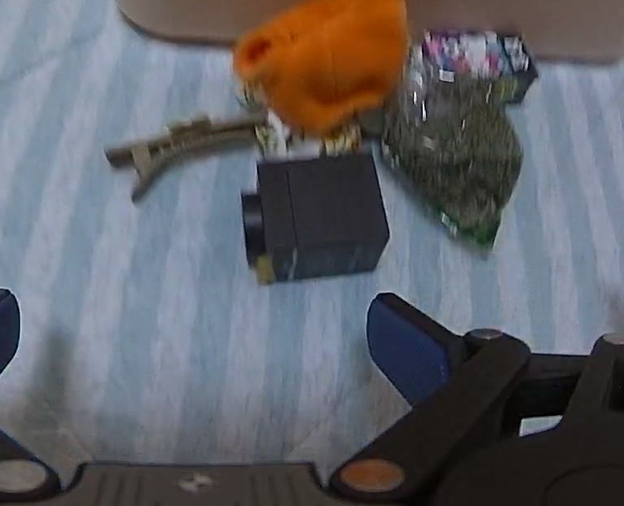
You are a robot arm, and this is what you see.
> What depth does the camera see the point at (231, 242) at?
Options: 13cm | 35cm | 21cm
21cm
> camera to the point at (552, 95) distance pls
Options: 27cm | 117cm | 244cm | 56cm
27cm
> Please verify whether the lens is less than 9cm from the point at (138, 239).
Options: No | Yes
No
> how far away is the point at (619, 128) from the point at (231, 242)
Options: 9cm | 20cm | 4cm
20cm
> Give an estimate of the distance between the point at (151, 425) and the point at (138, 239). Answer in centimetres.
6cm
> How far do you reckon the point at (552, 95) is from the point at (560, 215)?
Options: 7cm | 12cm | 24cm | 3cm
7cm
> is the point at (247, 343) further away than 10cm from cam
Options: Yes | No
Yes
> What distance is the point at (619, 128) from the camera at?
Options: 50cm | 27cm | 15cm
27cm
